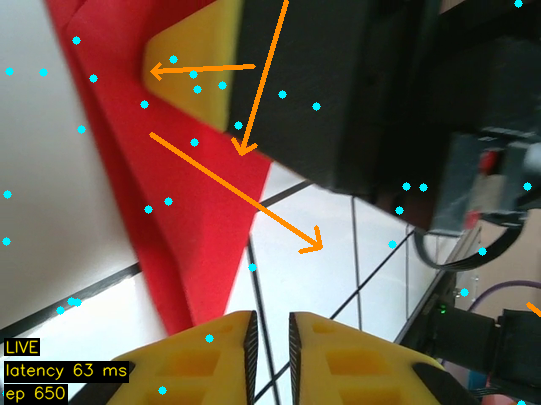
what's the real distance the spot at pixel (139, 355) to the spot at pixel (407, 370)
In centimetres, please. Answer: 5.2
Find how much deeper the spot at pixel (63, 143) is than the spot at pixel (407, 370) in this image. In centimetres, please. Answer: 3.5
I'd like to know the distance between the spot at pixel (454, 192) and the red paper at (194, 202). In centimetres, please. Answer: 9.1
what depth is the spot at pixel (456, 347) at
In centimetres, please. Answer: 36.3
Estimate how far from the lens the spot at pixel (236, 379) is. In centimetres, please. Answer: 6.0
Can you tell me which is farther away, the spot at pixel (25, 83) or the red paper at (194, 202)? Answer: red paper at (194, 202)
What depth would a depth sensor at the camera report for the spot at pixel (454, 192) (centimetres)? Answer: 7.6
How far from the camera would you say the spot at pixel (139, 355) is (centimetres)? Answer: 6.7
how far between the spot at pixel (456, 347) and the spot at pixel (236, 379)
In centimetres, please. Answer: 39.1
